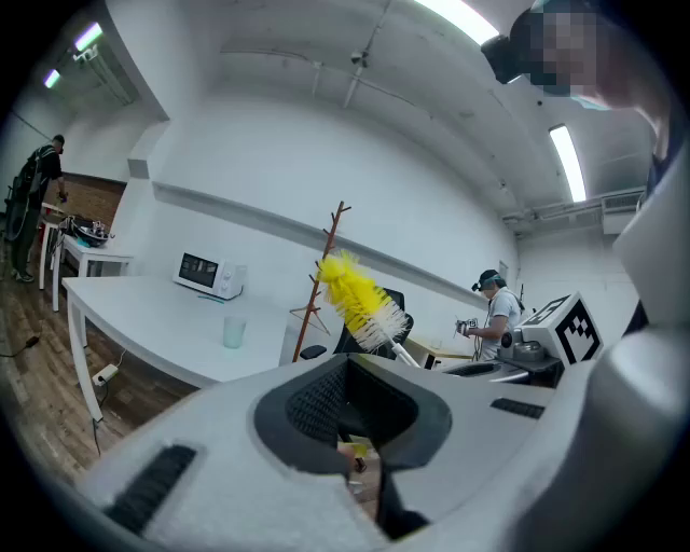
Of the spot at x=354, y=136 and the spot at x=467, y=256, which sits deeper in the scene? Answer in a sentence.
Depth comparison of the spot at x=354, y=136 and the spot at x=467, y=256: the farther is the spot at x=467, y=256.
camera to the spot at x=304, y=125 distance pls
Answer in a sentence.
The spot at x=304, y=125 has a depth from the camera of 1.29 m.
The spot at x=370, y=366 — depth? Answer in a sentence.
The distance from the camera to the spot at x=370, y=366 is 0.09 m.
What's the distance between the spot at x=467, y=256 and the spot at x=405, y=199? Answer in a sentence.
The Euclidean distance from the spot at x=467, y=256 to the spot at x=405, y=199 measures 1.12 m.
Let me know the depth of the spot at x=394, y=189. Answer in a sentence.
The range from the camera to the spot at x=394, y=189 is 1.53 m.
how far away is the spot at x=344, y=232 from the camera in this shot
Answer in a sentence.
Along the camera's viewing axis, the spot at x=344, y=232 is 1.39 m out.
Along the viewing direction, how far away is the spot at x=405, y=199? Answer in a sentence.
The spot at x=405, y=199 sits 1.57 m from the camera.
